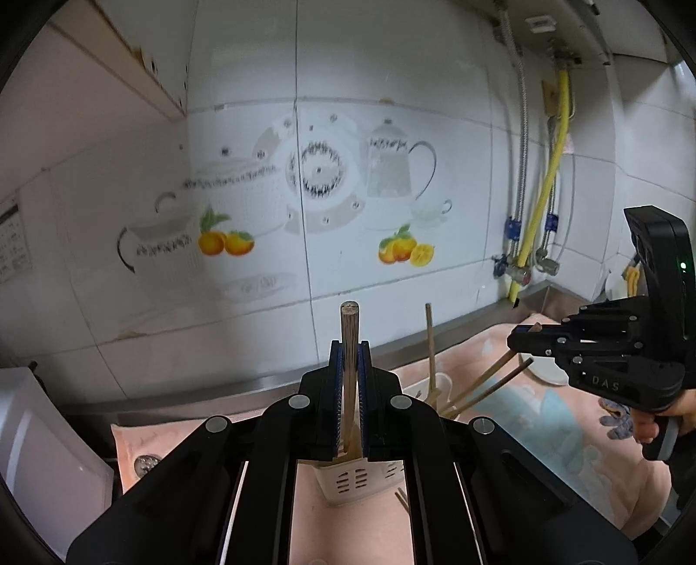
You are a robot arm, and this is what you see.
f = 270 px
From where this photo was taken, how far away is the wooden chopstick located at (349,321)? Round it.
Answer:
11 centimeters
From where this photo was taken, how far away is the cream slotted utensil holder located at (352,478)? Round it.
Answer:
24 centimeters
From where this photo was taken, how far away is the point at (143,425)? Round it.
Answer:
27 centimeters
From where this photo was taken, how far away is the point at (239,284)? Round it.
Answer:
30 centimeters
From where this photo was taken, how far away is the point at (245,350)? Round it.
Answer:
34 centimeters
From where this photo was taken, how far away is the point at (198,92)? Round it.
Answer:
20 centimeters
